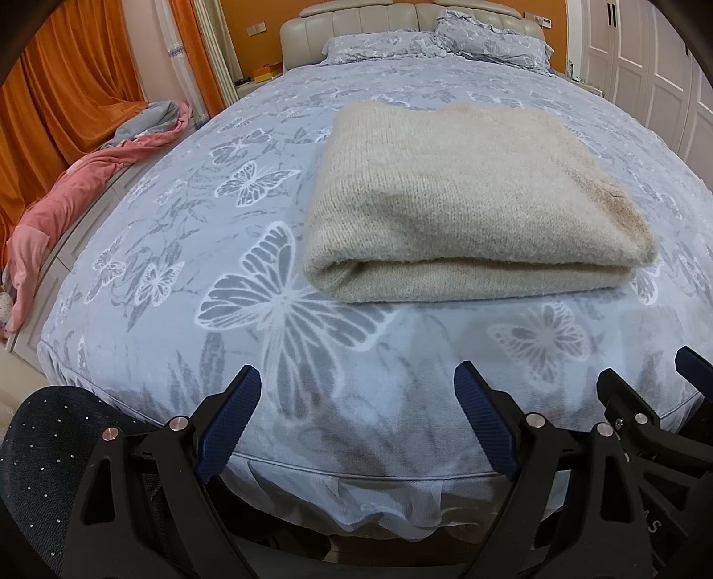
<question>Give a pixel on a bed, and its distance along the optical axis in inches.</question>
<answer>186,232, 10.3 inches</answer>
